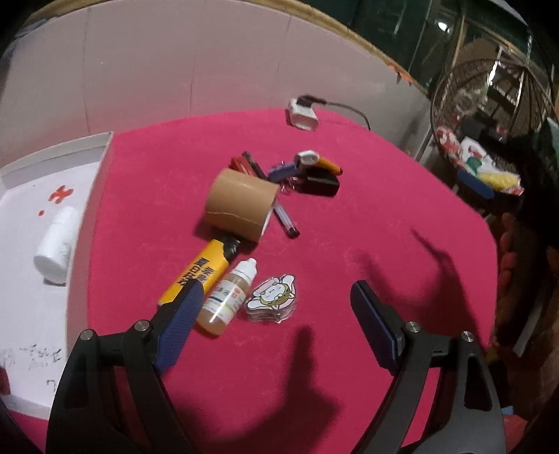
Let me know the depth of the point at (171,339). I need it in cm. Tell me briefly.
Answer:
Looking through the camera, the point at (171,339) is about 6.9 centimeters away.
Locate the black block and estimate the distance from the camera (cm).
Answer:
(320,183), 24.8 centimeters
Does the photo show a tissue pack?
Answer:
nope
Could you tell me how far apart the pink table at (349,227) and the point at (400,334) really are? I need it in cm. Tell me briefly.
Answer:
Straight-line distance, the pink table at (349,227) to the point at (400,334): 17.7 centimeters.
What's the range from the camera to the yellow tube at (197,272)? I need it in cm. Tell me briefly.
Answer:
The yellow tube at (197,272) has a depth from the camera of 14.1 centimeters.
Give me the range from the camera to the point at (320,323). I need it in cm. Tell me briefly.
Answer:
The distance from the camera to the point at (320,323) is 15.2 centimeters.
